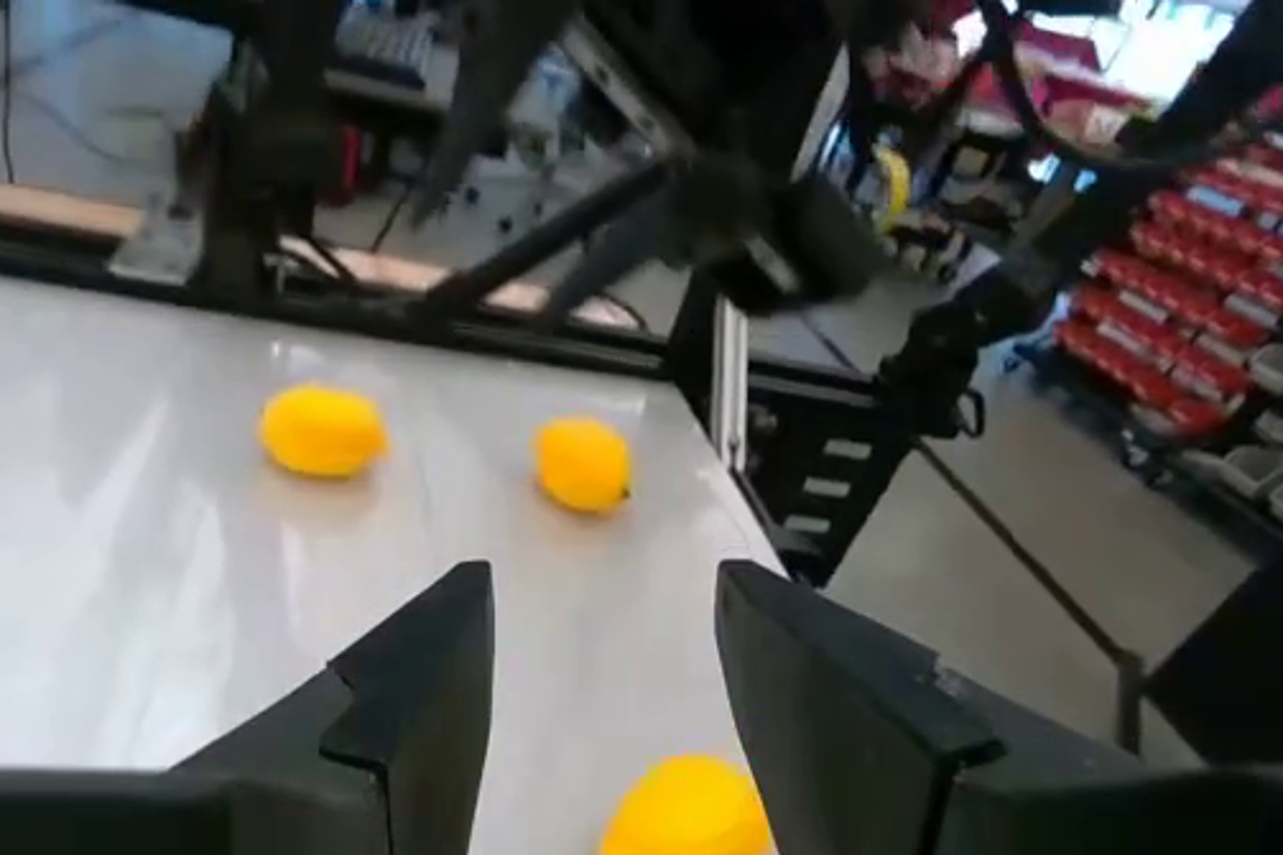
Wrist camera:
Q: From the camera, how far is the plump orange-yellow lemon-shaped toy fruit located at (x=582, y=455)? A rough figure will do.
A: Looks like 49 centimeters.
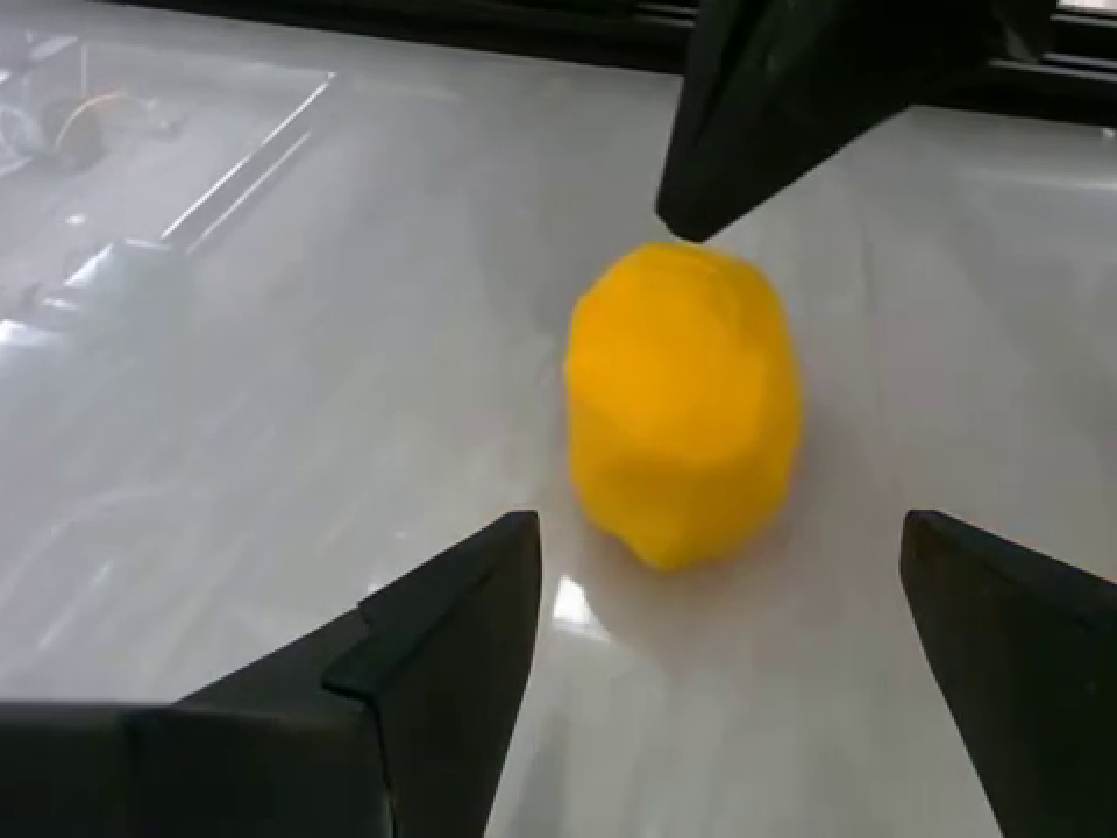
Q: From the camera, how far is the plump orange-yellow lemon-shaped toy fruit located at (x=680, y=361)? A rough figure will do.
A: Looks like 13 centimeters.
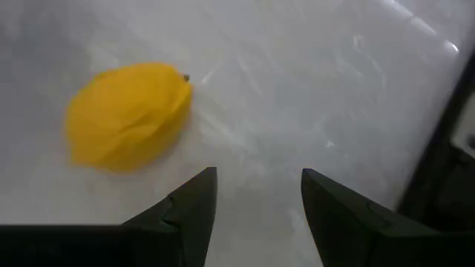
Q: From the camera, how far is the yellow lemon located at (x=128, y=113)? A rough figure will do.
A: Looks like 11 centimeters.
